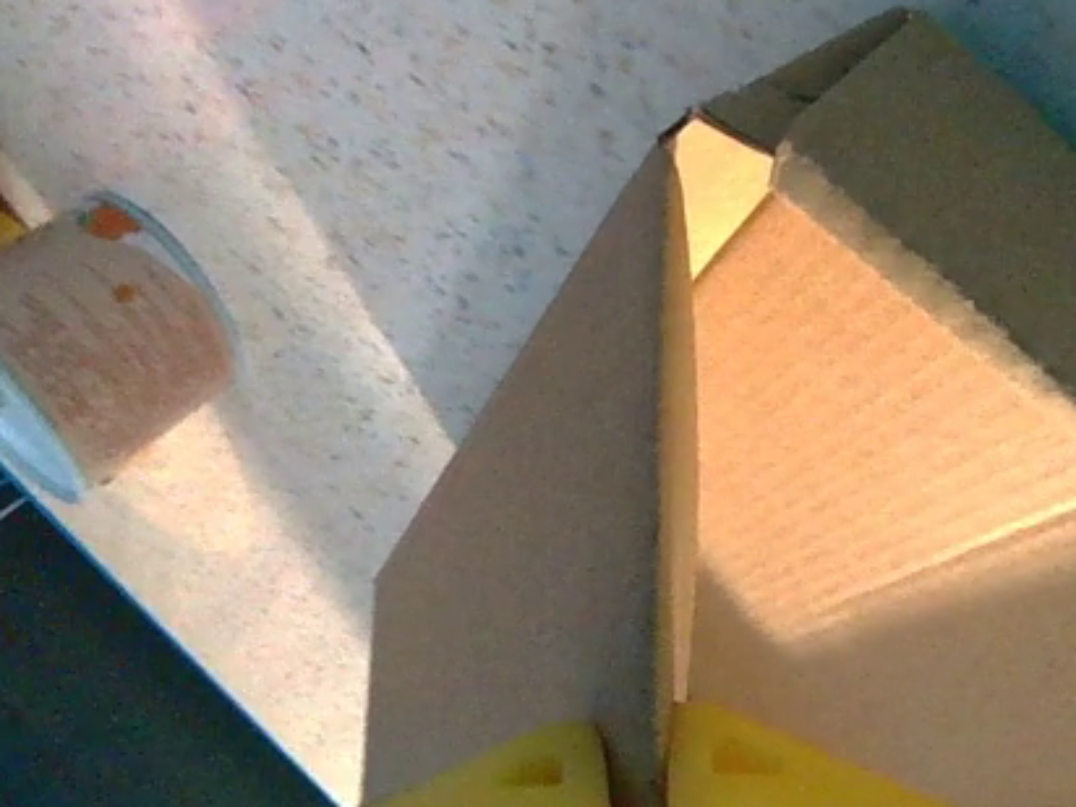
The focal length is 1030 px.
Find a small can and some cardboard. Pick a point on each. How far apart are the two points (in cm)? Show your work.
Small can: at (77, 343), depth ≈ 28.3 cm
Cardboard: at (1045, 544), depth ≈ 16.1 cm
Gap in the image plane ≈ 22.2 cm
Depth gap = 28.3 - 16.1 = 12.2 cm
Total distance = sqrt(gap in the image plane^2 + depth gap^2) = sqrt(22.2^2 + 12.2^2) = 25.3 cm
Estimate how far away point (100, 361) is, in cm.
28.7
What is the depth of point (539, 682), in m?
0.114
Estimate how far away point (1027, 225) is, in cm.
10.8
